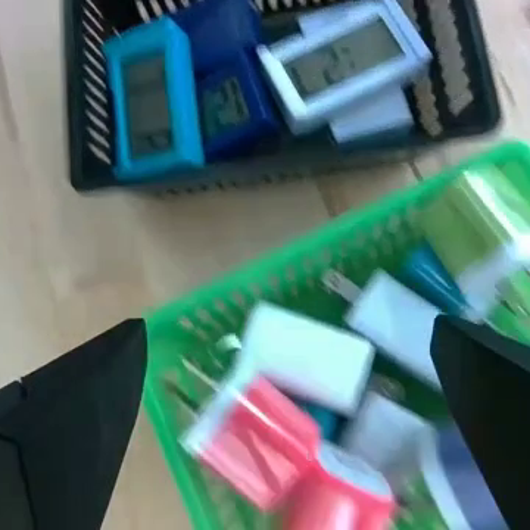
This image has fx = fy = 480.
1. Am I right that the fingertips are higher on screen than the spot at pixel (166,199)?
no
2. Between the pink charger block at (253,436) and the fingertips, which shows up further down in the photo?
the pink charger block at (253,436)
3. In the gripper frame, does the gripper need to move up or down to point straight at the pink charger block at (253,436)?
down
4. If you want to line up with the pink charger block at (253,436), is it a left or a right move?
left
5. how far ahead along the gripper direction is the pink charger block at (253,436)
~0.020 metres
